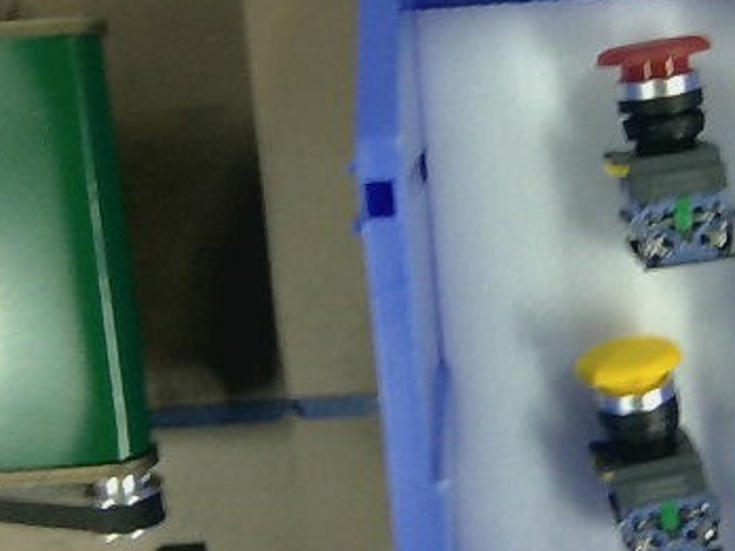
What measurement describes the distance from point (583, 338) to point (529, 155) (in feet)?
0.252

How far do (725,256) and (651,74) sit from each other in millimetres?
71

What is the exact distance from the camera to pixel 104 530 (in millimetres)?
363

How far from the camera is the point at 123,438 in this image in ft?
1.174

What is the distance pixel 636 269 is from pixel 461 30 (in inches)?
4.60

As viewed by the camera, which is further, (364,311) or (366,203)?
(364,311)

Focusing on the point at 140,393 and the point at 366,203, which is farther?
the point at 140,393

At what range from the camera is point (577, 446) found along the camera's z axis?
0.396 m

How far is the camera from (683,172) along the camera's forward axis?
334mm

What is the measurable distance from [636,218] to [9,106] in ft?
0.731

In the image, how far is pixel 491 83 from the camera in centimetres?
37.6

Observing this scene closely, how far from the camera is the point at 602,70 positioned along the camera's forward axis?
37.4 cm

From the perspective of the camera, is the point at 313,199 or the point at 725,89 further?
the point at 313,199

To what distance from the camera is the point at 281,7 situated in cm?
40.1

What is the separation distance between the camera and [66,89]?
1.133ft

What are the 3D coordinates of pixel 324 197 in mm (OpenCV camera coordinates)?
(-18, -33, 414)

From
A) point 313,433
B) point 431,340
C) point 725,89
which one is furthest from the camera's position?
point 313,433

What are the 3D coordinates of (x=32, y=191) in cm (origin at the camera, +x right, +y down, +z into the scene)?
(-11.7, -3.0, 35.0)

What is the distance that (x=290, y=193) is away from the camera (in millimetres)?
415

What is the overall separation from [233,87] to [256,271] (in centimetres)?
7.8

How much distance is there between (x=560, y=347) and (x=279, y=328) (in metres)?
0.120

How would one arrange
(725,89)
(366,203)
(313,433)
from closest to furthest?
1. (366,203)
2. (725,89)
3. (313,433)

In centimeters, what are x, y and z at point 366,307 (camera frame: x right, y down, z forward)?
(0.0, 1.3, 42.2)
